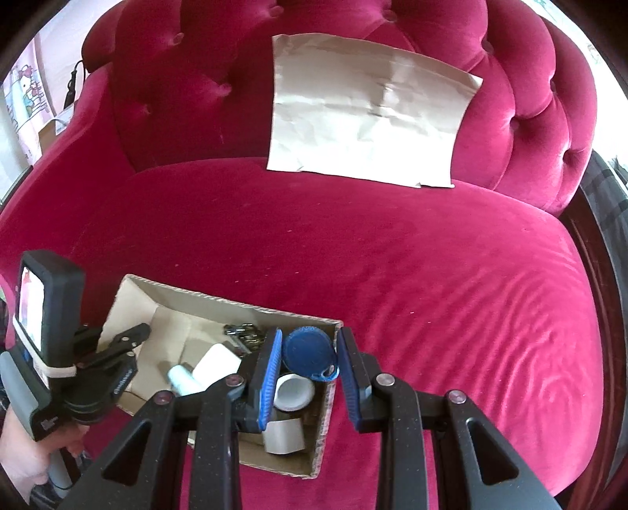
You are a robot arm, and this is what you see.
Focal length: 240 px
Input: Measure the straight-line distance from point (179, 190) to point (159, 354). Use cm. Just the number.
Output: 27.2
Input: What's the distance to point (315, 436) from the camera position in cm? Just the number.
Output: 16.9
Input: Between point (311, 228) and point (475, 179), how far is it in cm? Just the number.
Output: 34.6
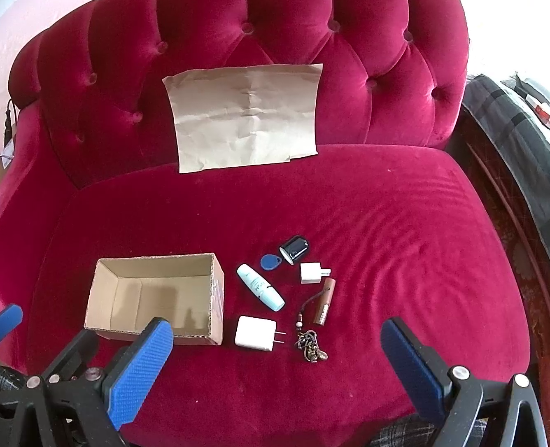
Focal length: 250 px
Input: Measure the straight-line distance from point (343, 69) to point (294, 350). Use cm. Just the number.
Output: 53.9
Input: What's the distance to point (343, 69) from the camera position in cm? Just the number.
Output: 45.4
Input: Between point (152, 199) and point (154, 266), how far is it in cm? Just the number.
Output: 19.7
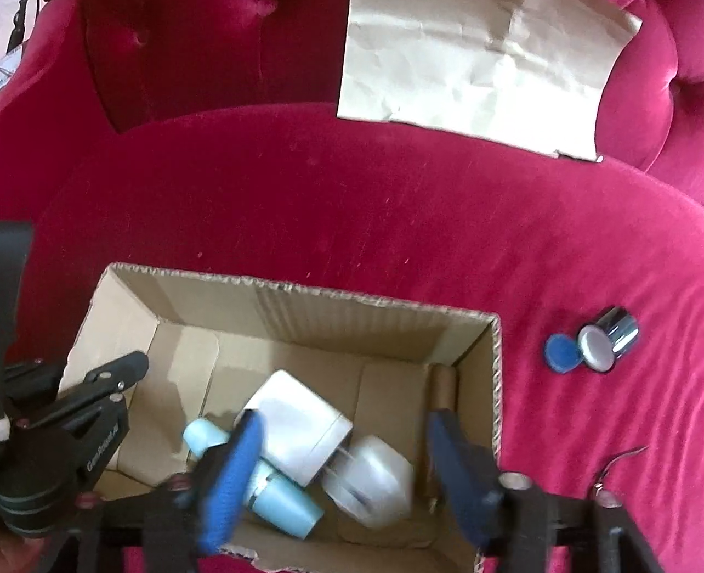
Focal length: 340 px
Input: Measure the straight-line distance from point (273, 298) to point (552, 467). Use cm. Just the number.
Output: 19.6
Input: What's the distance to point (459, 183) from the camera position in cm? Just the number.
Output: 27.6
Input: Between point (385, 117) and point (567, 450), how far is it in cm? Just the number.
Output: 34.1
